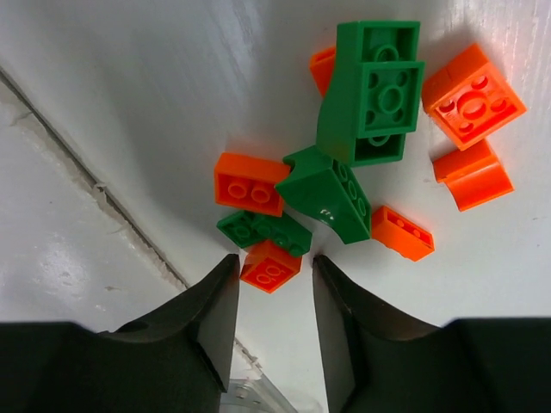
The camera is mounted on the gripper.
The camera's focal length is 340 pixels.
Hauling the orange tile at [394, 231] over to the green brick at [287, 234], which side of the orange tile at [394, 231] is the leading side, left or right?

Left

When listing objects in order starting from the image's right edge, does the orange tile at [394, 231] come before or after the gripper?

Before

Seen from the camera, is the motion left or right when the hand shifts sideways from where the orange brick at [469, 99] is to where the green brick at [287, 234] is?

Left

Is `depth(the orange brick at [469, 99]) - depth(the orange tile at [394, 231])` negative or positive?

Negative

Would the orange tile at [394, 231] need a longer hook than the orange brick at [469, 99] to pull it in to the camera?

Yes

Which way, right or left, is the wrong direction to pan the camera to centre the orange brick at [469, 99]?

Left

